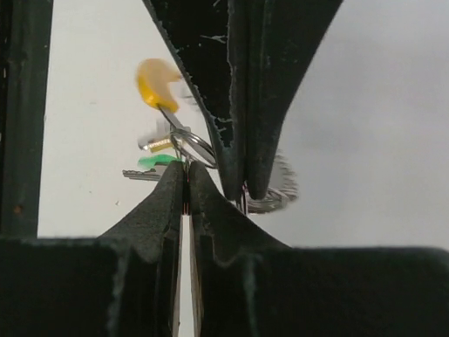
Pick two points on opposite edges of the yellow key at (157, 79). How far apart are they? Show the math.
Physical span: about 4.4 cm
Opposite edges: (155, 107), (160, 59)
Span in pixels = sqrt((160 - 155)^2 + (107 - 59)^2) = 48 px
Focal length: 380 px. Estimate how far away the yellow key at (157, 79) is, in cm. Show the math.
Distance from the camera = focal length * physical span / span in pixels = 380 * 4.4 / 48 = 34.8 cm
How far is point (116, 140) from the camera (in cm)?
34.3
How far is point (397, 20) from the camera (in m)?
0.403
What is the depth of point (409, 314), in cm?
3.0
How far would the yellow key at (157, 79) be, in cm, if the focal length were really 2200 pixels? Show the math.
Distance from the camera = focal length * physical span / span in pixels = 2200 * 4.4 / 48 = 201.7 cm
